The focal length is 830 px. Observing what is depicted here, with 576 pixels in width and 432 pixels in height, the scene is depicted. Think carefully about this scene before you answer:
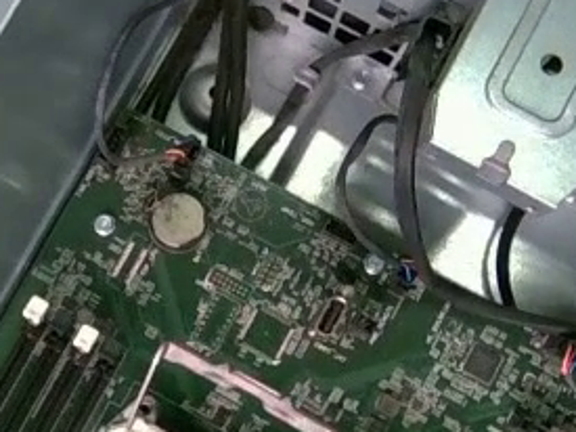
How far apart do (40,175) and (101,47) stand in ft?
0.150

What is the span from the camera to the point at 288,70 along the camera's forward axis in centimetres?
34.3

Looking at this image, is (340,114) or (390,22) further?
(340,114)

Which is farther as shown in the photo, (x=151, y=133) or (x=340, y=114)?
(x=340, y=114)

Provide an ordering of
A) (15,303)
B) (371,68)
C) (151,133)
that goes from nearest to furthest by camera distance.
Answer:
(15,303)
(151,133)
(371,68)

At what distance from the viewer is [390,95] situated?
1.115 feet

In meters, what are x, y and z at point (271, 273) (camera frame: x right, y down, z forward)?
(-0.007, 0.021, 0.309)

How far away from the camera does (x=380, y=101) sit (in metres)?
0.341

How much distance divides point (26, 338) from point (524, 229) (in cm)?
19.4

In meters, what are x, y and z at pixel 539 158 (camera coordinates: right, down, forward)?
(0.068, -0.015, 0.241)

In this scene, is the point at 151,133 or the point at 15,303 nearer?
the point at 15,303

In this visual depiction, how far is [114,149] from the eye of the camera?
0.306 m

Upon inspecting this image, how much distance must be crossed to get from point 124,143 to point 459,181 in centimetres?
13.1

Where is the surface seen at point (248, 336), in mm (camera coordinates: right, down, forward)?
(-15, 44, 303)

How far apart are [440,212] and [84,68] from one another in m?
0.150

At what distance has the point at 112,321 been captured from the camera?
29.8 cm

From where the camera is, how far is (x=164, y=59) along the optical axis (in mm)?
335

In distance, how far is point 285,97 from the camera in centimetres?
34.1

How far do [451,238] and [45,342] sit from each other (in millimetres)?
160

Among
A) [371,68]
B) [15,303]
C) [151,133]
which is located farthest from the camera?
[371,68]

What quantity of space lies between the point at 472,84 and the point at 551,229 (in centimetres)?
11.5

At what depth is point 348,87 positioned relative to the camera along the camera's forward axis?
0.340m

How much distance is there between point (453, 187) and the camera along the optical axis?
1.107 ft
